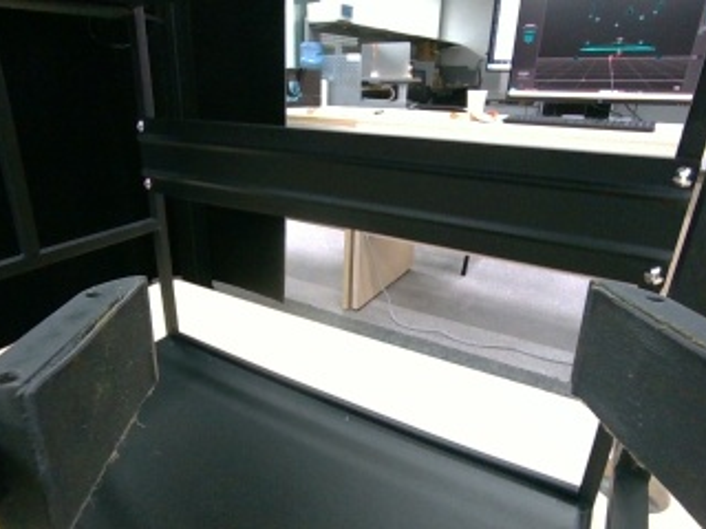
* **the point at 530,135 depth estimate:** 1301 millimetres
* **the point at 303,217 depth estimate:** 303 millimetres
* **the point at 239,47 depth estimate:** 1397 millimetres
